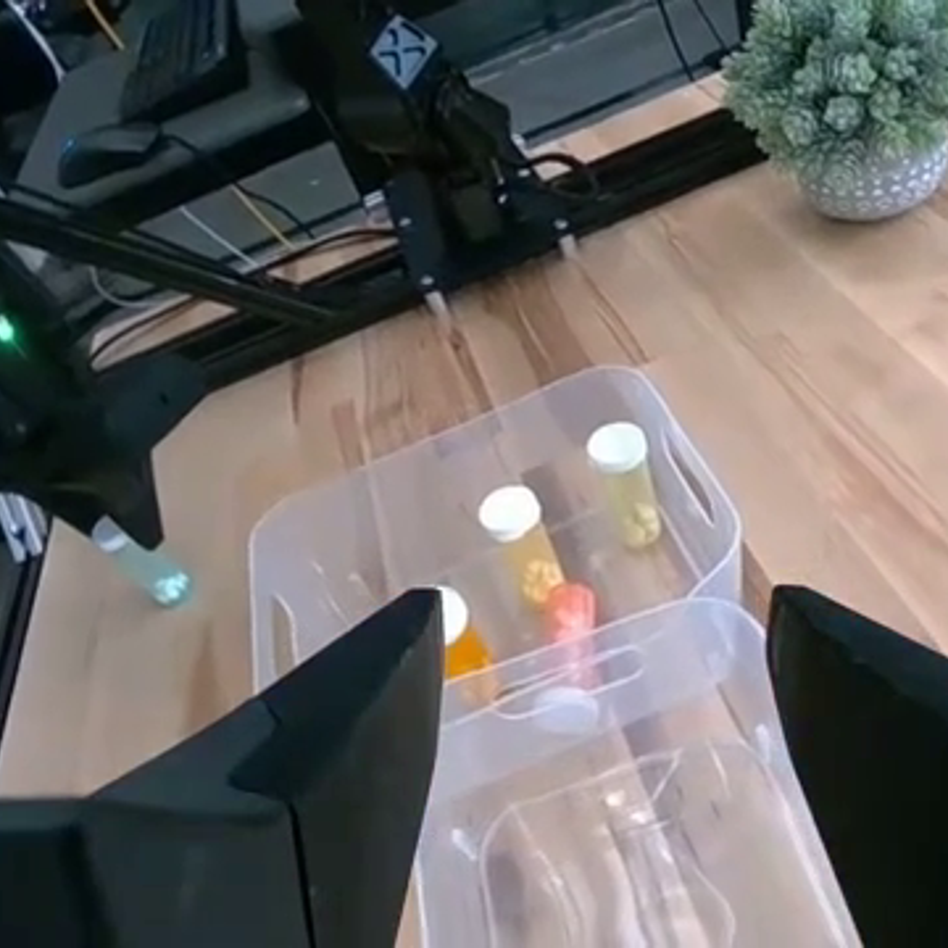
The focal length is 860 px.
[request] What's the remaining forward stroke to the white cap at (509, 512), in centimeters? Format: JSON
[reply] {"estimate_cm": 25}
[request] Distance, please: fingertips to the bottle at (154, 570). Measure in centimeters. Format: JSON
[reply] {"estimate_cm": 43}
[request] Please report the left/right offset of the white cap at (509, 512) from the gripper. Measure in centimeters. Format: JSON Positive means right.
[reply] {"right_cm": -2}
